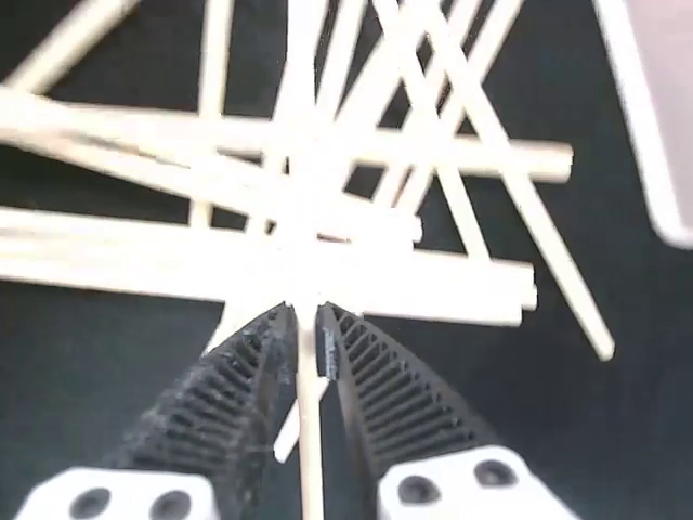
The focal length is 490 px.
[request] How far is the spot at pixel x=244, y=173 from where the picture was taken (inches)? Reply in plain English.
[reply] In this image, the depth of the spot at pixel x=244, y=173 is roughly 5.9 inches.
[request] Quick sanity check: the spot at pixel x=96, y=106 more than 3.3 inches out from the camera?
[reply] Yes.
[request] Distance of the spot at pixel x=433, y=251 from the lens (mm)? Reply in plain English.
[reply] Measured from the camera, the spot at pixel x=433, y=251 is 164 millimeters away.
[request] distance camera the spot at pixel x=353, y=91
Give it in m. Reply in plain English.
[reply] The distance from the camera to the spot at pixel x=353, y=91 is 0.150 meters.
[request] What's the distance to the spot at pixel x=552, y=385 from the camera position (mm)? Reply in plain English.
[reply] From the viewpoint of this photo, the spot at pixel x=552, y=385 is 181 millimeters away.
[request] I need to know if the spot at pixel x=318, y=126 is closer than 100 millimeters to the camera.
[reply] No.
